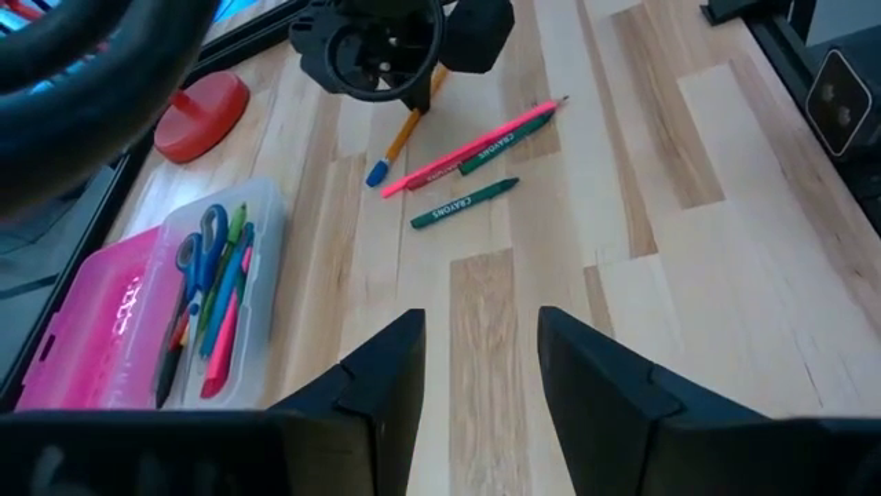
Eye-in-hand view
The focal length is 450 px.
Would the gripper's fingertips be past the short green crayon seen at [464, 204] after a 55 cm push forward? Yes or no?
yes
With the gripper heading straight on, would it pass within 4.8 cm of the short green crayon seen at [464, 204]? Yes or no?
yes
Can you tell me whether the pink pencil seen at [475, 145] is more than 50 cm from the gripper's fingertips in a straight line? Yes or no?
no
